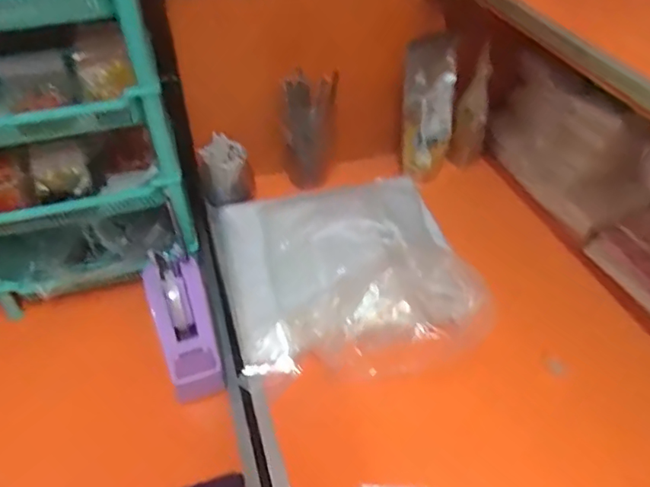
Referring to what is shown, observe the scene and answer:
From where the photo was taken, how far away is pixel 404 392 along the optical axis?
23.57 inches

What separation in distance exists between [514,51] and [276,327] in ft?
1.86

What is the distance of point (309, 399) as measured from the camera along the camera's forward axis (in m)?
0.61

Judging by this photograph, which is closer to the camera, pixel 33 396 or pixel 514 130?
pixel 33 396

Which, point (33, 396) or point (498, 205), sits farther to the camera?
point (498, 205)

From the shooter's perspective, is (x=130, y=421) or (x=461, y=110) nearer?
(x=130, y=421)

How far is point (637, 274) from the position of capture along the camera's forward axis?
0.68 metres

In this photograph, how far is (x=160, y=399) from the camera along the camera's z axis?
76.7cm

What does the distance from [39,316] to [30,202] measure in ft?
0.62

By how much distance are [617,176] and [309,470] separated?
0.59m

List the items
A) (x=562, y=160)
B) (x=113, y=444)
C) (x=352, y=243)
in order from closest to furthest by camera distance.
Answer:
1. (x=352, y=243)
2. (x=113, y=444)
3. (x=562, y=160)

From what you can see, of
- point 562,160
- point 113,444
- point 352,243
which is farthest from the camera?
point 562,160

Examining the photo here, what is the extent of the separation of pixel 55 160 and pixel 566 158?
2.438 ft

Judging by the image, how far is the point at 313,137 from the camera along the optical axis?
2.740 feet

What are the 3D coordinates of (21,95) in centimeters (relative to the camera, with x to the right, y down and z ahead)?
(-37.5, -18.3, 65.6)

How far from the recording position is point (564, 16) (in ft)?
2.88

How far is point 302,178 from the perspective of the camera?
88.2 centimetres

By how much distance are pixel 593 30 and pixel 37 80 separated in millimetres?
850

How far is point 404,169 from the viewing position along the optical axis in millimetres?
902

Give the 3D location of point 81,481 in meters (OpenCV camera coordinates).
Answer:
(-0.328, 0.320, 0.715)

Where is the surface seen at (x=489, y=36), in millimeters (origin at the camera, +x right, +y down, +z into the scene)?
(257, -324, 830)

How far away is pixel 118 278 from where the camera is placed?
0.80 meters

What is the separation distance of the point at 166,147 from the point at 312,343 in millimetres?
318
